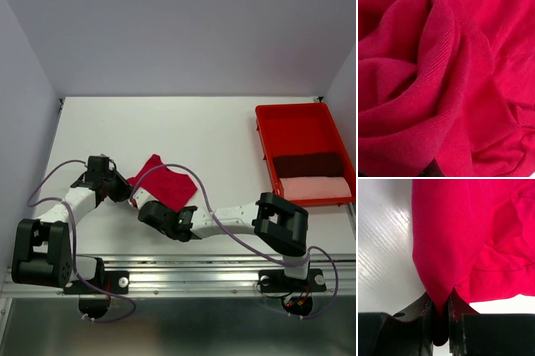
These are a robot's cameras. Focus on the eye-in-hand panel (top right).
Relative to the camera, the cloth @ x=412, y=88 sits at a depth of 0.112 m.
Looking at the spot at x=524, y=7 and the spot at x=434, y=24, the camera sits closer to the spot at x=434, y=24.
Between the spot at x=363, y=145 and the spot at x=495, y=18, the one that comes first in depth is the spot at x=363, y=145.
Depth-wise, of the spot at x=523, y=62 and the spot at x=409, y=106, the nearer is the spot at x=409, y=106.
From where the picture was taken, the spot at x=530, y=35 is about 0.210 m away.
